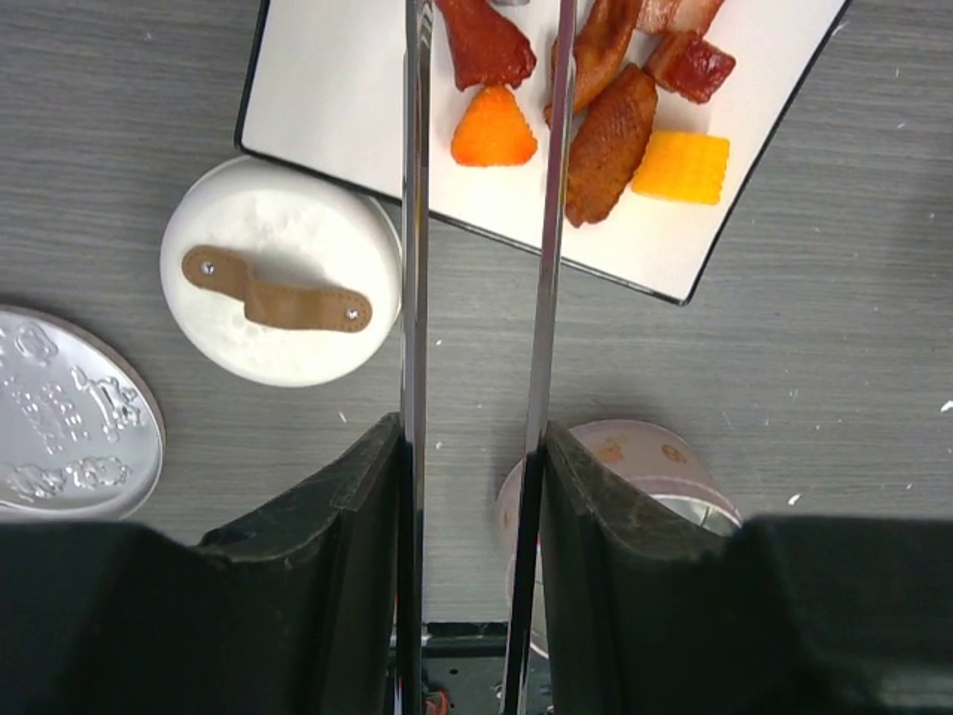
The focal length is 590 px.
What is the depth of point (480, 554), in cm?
37.8
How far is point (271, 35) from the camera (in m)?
0.217
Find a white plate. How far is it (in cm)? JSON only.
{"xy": [322, 107], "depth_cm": 23.1}
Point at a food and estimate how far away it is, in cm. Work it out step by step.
Pixel: (606, 149)
Opposite edges: (578, 132), (637, 162)
Size in the image = √((637 − 578)² + (162 − 132)²) = 66 px
Real size ≈ 2.9 cm
Distance = focal length × real size / size in the image = 590 × 2.9 / 66 = 25.9 cm
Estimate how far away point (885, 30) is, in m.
0.254
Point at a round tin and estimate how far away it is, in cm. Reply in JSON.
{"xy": [81, 420], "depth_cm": 30.5}
